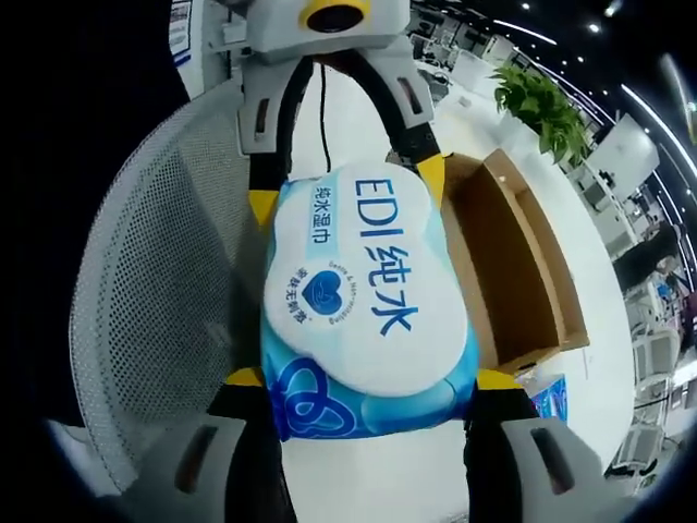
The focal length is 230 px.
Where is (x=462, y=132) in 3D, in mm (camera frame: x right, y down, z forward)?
(275, -384, 535)

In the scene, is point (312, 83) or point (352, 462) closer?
point (352, 462)

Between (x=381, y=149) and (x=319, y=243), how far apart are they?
1.206 ft

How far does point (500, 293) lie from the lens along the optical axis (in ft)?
0.90

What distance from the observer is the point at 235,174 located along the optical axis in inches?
8.76

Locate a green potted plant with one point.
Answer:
(539, 102)

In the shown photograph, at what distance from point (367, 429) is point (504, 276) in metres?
0.28

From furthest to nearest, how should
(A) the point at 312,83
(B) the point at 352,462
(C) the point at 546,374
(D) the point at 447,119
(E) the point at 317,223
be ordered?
(D) the point at 447,119 > (A) the point at 312,83 > (C) the point at 546,374 > (B) the point at 352,462 > (E) the point at 317,223

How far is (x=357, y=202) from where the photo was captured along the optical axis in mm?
99

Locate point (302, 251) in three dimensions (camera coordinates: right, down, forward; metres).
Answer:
(-0.025, -0.006, 0.086)

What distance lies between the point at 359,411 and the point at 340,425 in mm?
10

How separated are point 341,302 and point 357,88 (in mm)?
701

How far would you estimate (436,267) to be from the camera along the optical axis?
0.264 feet

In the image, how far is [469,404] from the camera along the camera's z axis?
2.84 inches

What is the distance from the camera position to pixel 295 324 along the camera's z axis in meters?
0.07

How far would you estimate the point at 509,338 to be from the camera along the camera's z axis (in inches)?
9.81

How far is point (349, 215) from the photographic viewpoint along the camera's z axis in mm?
95

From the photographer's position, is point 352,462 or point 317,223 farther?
point 352,462
